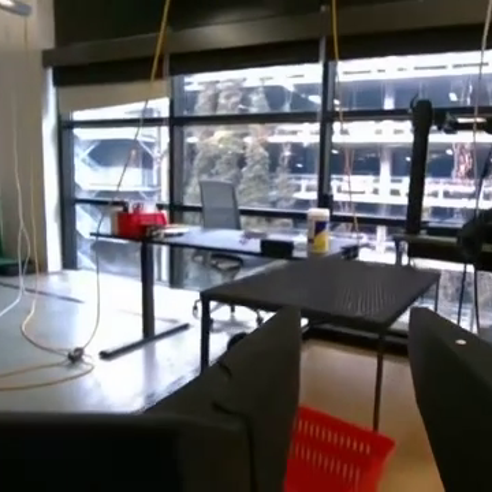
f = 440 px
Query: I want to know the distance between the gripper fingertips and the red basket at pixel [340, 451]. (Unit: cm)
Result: 36.4cm.
